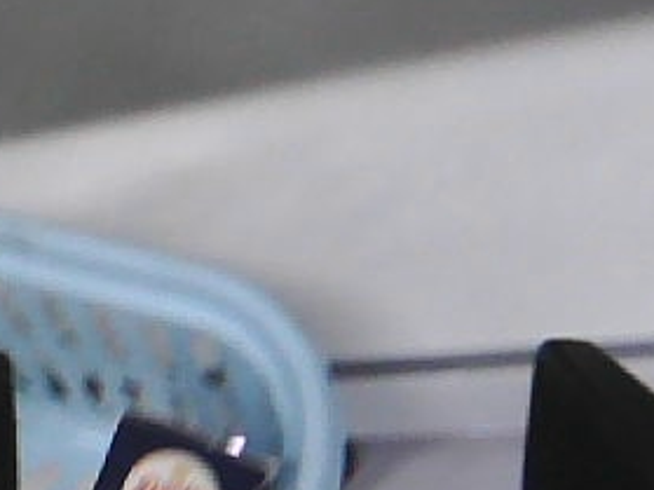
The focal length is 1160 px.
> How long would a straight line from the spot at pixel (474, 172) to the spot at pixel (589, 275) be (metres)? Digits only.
0.063
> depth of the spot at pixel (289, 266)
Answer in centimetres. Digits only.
43.6
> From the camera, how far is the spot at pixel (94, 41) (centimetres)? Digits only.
57.1
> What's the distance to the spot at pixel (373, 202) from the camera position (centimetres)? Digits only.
43.5
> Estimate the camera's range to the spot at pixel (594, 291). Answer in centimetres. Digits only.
37.8
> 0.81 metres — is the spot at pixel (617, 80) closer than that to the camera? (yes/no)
Yes
